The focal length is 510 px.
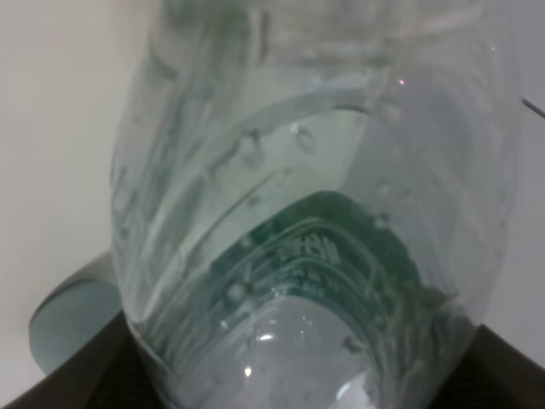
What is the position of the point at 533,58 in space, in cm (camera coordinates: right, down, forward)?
(14.3, -8.1, 28.1)

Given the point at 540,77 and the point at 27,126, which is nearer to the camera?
the point at 27,126

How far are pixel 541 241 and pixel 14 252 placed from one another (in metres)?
0.295

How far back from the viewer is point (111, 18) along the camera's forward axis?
194 mm

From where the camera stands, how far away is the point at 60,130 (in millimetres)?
212

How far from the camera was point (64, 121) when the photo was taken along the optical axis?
8.28 inches

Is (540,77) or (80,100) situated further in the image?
(540,77)

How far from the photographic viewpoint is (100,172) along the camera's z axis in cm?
25.1

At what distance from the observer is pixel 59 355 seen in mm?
314

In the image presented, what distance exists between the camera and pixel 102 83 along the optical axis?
21.3cm

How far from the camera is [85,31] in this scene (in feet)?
0.619

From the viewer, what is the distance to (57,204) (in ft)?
0.794

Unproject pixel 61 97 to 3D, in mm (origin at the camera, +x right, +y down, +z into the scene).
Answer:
(-81, -43, 201)

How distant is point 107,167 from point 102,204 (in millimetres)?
27

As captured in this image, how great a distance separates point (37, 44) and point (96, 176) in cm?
8.5

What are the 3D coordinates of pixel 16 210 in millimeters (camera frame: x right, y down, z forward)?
(-110, 1, 223)

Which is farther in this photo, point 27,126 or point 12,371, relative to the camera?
point 12,371

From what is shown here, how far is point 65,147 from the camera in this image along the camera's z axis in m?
0.221

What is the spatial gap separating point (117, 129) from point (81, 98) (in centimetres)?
3.1

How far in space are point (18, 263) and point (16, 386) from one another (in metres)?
0.131

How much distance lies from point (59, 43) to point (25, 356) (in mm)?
214
